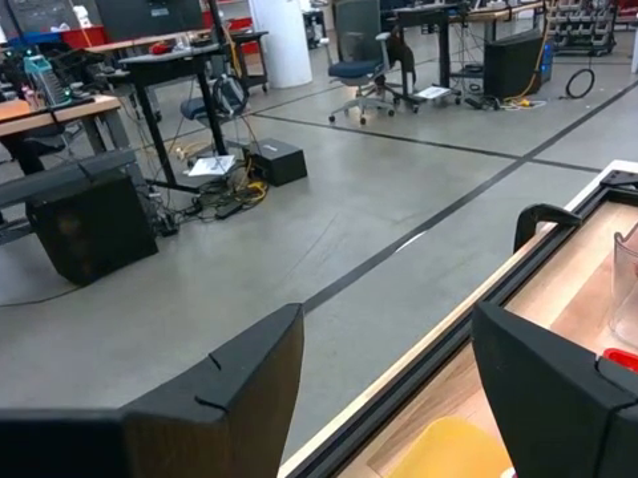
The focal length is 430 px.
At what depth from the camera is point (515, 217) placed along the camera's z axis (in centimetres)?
226.1

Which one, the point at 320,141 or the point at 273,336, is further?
the point at 320,141

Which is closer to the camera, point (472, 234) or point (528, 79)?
point (472, 234)

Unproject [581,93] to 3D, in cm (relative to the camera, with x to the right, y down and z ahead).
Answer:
(259.7, -144.2, 405.0)

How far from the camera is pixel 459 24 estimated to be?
15.307 ft

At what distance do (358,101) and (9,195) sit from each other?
127.33 inches

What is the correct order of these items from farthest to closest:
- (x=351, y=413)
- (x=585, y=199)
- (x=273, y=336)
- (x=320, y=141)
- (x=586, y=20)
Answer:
(x=586, y=20)
(x=320, y=141)
(x=585, y=199)
(x=351, y=413)
(x=273, y=336)

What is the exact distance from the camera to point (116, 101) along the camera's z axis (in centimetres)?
238.7

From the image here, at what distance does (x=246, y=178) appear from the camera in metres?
3.250

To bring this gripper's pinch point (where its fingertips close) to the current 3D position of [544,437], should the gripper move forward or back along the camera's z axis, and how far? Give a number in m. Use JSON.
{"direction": "back", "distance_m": 0.037}

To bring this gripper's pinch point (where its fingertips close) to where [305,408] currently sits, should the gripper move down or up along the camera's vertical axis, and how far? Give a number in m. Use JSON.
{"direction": "down", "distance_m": 0.538}

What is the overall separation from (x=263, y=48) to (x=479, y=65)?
280.1cm

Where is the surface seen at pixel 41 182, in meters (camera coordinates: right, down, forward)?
(-1.355, -0.277, 2.208)

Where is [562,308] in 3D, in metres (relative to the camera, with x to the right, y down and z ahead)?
(0.266, 0.076, 0.447)

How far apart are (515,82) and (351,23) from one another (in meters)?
1.729

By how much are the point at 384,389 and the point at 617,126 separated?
3.803 meters

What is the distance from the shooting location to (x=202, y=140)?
3837 mm

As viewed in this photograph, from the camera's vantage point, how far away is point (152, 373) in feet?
5.536

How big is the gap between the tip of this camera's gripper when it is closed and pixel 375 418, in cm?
28.1

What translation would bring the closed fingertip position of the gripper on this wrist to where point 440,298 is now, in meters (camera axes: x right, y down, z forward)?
(0.497, 0.230, 1.676)

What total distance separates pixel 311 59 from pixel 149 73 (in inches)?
169.91

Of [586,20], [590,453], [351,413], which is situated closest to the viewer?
[590,453]

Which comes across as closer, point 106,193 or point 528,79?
point 106,193

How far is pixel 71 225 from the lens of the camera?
2.217 meters

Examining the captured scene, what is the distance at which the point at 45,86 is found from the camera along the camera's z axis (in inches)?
88.68

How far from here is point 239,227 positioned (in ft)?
8.785

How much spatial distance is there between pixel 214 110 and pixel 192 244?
118.6cm
